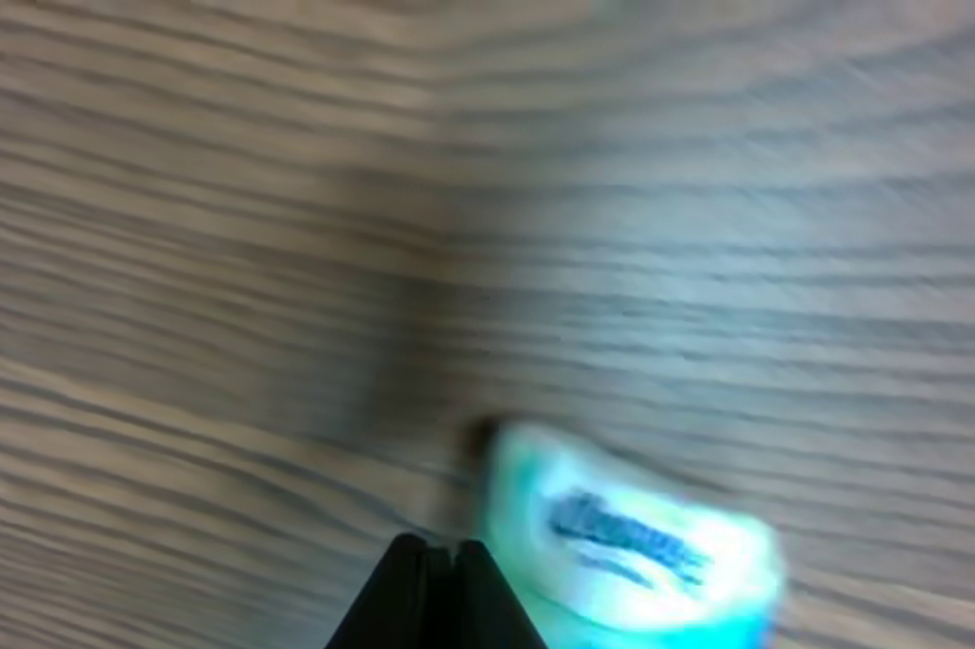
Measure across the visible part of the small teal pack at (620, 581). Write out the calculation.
True size ~ 5.9 cm
Edges: (470, 513), (759, 645)
Size in pixels = sqrt((759 - 470)**2 + (645 - 513)**2) = 318 px
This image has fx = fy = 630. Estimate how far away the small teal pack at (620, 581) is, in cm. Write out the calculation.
Depth = focal length * true size / size in pixels = 630 * 5.9 / 318 = 11.7 cm
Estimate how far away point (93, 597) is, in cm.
14.9
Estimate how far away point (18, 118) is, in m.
0.147
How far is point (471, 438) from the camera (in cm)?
13.8
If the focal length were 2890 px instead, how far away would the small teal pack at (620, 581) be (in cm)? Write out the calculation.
Depth = focal length * true size / size in pixels = 2890 * 5.9 / 318 = 53.6 cm
